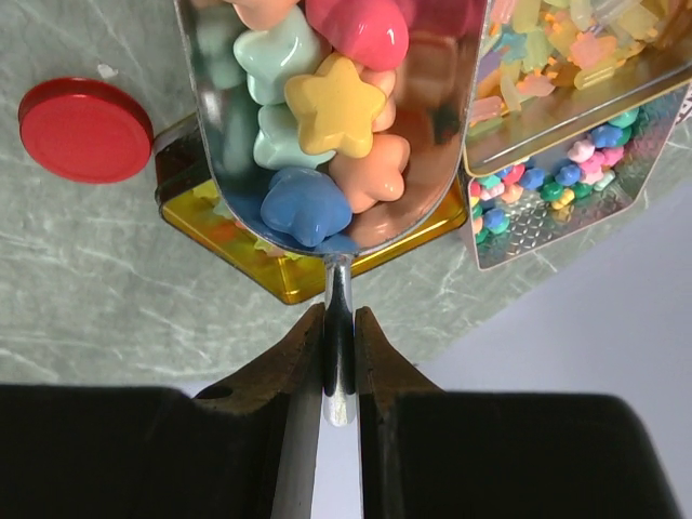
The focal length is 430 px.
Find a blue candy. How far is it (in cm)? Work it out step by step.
Position in the image: (304, 205)
Endpoints: (270, 187), (347, 226)
Size in pixels = sqrt((347 - 270)^2 + (226 - 187)^2) = 86 px
Actual size: about 2.3 cm
Distance from the camera = focal length * actual size / size in pixels = 430 * 2.3 / 86 = 11.5 cm
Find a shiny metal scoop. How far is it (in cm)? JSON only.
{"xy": [434, 178], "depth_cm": 11.1}
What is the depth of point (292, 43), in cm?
9.5
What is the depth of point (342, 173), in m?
0.112
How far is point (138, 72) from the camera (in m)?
0.222
